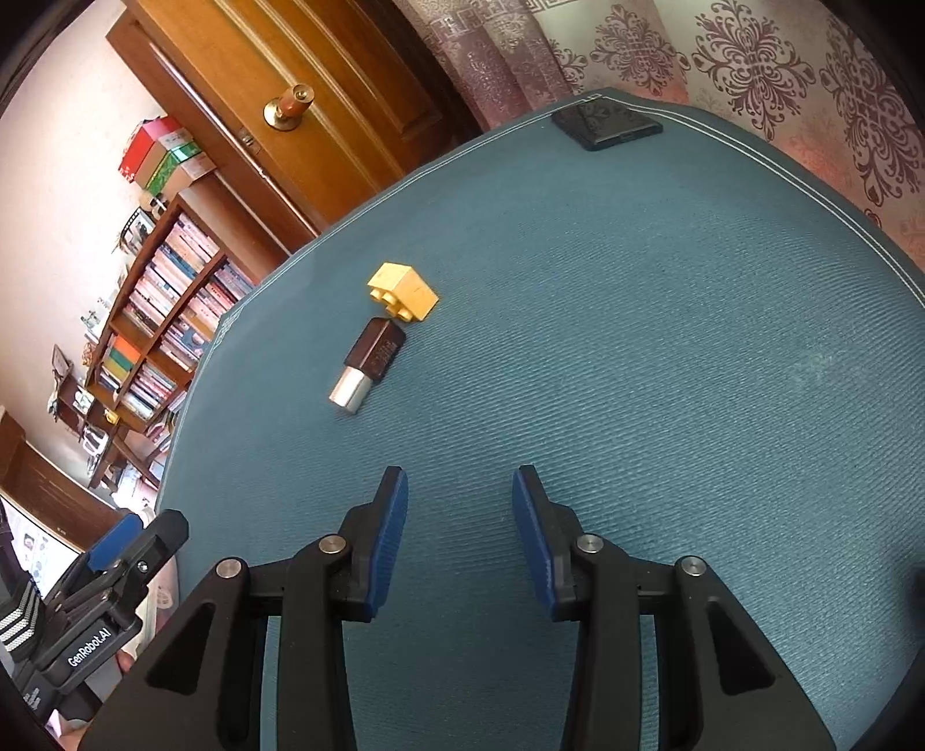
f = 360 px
Operator: How wide should I open the fingers to get around the yellow toy brick at [403, 290], in centimetres? Roughly is fine.
Robot: 3
Operator: Where along the depth axis is the yellow toy brick at [403, 290], counting from the camera, in centimetres? Roughly is fine.
Robot: 20
Operator: In this picture, how far from the camera is the flat black case at [607, 125], in centimetres? Roughly is fine.
Robot: 25
